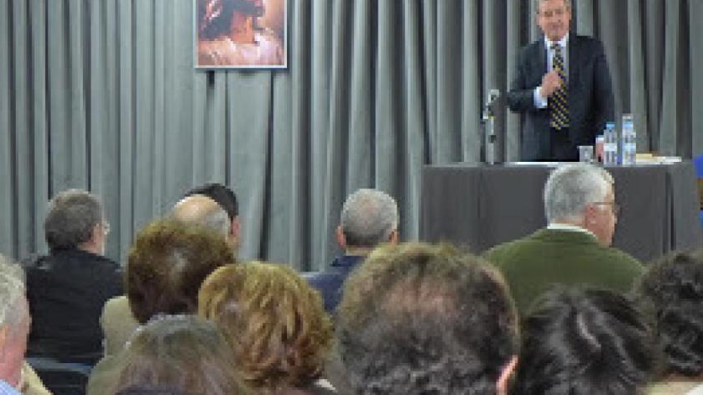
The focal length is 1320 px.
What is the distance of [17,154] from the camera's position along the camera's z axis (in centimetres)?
934

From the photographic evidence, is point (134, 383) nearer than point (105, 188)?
Yes

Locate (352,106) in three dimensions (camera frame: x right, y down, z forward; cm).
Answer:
(1, -59, 853)

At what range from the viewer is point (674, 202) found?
18.6 ft

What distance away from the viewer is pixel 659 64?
794 centimetres

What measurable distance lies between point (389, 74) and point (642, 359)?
6.58m

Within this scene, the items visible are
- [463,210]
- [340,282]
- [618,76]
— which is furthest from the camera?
[618,76]

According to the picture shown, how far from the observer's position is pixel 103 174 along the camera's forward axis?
361 inches

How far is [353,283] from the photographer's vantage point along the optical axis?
173 cm

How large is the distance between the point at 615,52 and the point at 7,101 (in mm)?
4209

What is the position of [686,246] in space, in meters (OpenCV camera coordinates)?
(1.48, 0.22, 5.83)

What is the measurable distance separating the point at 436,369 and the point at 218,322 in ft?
3.22

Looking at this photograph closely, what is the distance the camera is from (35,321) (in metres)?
4.03

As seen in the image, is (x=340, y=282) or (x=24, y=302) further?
(x=340, y=282)

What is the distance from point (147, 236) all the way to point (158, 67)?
19.6ft

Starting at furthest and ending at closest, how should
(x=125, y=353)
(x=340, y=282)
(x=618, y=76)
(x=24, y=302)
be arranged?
(x=618, y=76) > (x=340, y=282) > (x=24, y=302) > (x=125, y=353)

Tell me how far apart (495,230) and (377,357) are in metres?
4.37

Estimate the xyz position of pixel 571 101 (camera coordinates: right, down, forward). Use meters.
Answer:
(1.07, -0.47, 6.43)

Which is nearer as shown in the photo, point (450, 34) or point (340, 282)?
point (340, 282)

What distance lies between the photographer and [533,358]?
1903mm

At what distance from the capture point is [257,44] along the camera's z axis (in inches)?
345

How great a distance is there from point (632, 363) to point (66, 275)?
2.55m

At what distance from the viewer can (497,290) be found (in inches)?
65.1
